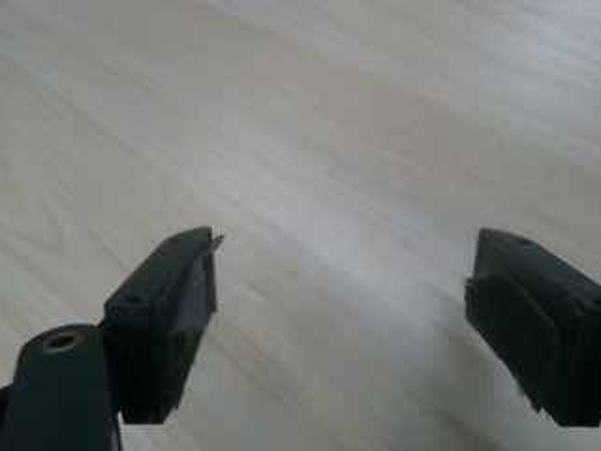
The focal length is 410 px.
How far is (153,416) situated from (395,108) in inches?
5.25

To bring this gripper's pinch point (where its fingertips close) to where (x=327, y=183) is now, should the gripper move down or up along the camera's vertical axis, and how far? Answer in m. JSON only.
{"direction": "up", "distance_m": 0.022}

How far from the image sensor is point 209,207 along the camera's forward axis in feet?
0.500

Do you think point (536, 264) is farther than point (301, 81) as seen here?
No

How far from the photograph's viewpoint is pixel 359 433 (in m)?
0.113

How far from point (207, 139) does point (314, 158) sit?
46 millimetres

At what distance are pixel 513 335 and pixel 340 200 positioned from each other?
0.077 meters

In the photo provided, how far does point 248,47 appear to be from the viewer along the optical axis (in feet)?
0.607

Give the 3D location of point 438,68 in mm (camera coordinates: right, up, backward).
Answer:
(55, 63, -163)

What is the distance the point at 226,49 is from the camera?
187mm

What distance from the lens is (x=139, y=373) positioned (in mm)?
66

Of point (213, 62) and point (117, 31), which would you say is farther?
point (117, 31)

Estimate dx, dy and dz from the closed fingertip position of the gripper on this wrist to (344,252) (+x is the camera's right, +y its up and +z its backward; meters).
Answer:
(0.005, -0.003, -0.024)

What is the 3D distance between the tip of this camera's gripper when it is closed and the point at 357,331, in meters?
0.030

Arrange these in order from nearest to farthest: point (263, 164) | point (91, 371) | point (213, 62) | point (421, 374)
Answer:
point (91, 371) → point (421, 374) → point (263, 164) → point (213, 62)

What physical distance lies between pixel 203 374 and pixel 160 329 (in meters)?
0.069

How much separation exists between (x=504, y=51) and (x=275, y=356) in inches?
5.74

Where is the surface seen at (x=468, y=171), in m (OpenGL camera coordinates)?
(0.059, 0.019, -0.142)

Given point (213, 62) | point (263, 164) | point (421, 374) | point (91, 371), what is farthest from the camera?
point (213, 62)

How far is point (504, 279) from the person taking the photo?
8.3cm

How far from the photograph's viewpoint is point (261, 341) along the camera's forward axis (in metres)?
0.129

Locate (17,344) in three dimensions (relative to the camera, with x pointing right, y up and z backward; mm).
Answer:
(-98, -41, -141)

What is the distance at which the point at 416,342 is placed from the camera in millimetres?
121

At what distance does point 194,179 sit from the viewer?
159mm

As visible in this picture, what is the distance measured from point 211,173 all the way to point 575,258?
12.8 cm

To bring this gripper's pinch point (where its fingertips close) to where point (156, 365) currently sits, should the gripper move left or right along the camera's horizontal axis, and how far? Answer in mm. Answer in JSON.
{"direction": "left", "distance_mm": 33}
